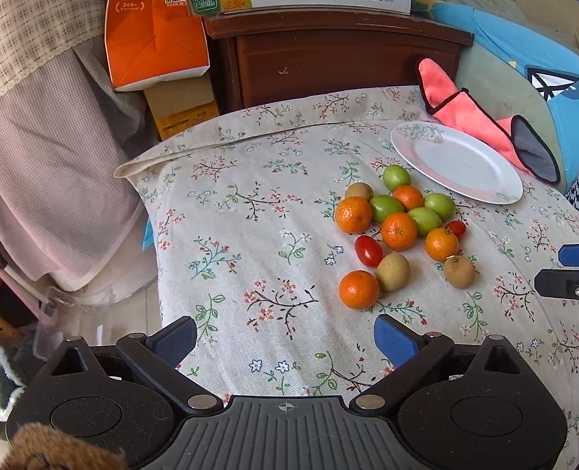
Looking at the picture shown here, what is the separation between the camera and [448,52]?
41.2 cm

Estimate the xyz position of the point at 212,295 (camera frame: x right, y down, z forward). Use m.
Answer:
(-0.062, 0.049, 0.223)

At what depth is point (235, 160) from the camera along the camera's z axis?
1.140 ft

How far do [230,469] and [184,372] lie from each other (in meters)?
0.167

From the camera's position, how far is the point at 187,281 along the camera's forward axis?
9.19 inches

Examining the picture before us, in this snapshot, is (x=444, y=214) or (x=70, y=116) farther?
(x=70, y=116)

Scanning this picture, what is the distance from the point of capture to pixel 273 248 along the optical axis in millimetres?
253

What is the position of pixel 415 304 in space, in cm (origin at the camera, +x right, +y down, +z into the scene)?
(10.0, 5.5, 20.8)

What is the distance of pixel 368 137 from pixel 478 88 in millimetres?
318

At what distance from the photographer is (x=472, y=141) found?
379 millimetres

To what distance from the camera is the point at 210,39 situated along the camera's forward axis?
15.19 inches

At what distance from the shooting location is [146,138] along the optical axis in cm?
50.9

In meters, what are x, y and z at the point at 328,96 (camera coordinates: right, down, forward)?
(0.059, -0.210, 0.397)

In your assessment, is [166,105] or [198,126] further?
[166,105]

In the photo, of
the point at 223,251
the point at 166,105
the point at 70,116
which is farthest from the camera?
the point at 166,105

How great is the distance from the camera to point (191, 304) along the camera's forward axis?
0.218 m

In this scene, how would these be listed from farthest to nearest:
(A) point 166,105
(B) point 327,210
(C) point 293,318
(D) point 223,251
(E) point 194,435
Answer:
(A) point 166,105, (B) point 327,210, (D) point 223,251, (C) point 293,318, (E) point 194,435

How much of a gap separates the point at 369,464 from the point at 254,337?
166 mm

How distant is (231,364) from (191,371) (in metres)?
0.031

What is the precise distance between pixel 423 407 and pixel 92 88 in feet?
1.734

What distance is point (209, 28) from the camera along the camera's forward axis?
30.1 cm

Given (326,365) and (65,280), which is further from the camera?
(65,280)

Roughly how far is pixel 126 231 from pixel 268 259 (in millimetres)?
403
